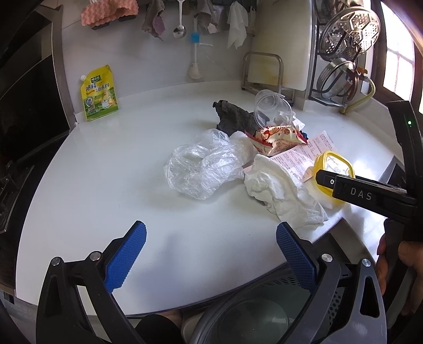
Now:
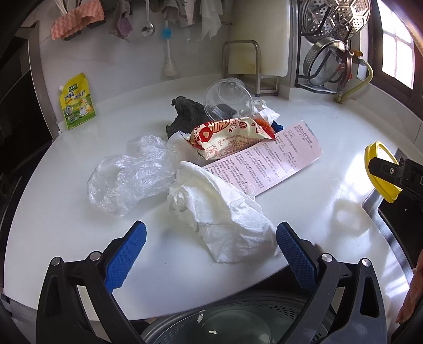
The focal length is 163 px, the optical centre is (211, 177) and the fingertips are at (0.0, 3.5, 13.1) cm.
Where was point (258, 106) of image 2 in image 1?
[290, 116]
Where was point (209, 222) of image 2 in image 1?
[282, 199]
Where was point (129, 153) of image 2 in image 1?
[201, 144]
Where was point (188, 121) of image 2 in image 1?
[234, 123]
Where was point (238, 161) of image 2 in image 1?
[285, 158]
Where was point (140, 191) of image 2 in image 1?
[223, 176]
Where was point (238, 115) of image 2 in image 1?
[272, 122]
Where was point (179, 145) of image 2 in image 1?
[244, 142]
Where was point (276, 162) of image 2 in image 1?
[309, 161]
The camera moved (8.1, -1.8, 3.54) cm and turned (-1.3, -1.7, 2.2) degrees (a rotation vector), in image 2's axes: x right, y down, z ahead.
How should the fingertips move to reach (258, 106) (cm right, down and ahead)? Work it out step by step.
Match in image 1: (290, 116)
Lens distortion: too large to triangulate
Depth by eye ≈ 22.7 cm
Right of the camera ≈ 7.3 cm
Down from the camera ≈ -10.9 cm
From the fingertips = (right, down, depth) - fingertips = (7.3, -10.9, 22.7) - (0.0, 3.5, 13.1) = (7.3, -14.4, 9.6) cm
Between the fingers? no
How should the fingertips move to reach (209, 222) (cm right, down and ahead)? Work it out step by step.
Match in image 1: (282, 199)
Lens distortion: too large to triangulate
Depth by eye ≈ 12.0 cm
Right of the camera ≈ -0.2 cm
Down from the camera ≈ 3.5 cm
From the fingertips = (right, down, depth) - fingertips = (-0.2, 3.5, 12.0) - (0.0, 3.5, 13.1) = (-0.2, 0.0, -1.1) cm
Between the fingers? yes
